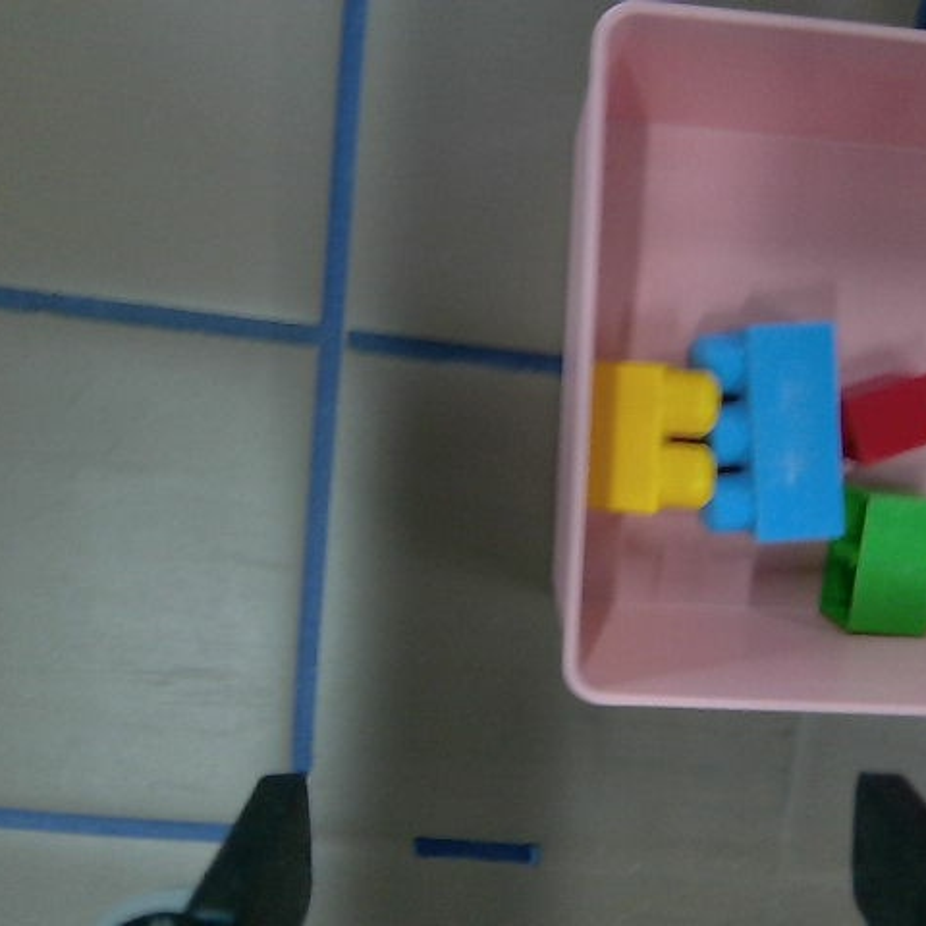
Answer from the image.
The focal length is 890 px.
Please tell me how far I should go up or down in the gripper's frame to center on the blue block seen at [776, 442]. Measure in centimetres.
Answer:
The up/down move of the end effector in its own frame that lines it up with the blue block seen at [776, 442] is 4.1 cm up.
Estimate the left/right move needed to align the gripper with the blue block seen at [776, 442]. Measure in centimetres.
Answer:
I'd say 9.9 cm to the right.
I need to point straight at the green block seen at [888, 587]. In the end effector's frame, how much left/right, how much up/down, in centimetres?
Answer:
Move the gripper 15.1 cm to the right and 2.4 cm down.
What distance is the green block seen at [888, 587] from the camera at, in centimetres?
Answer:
The depth is 40.0 cm.
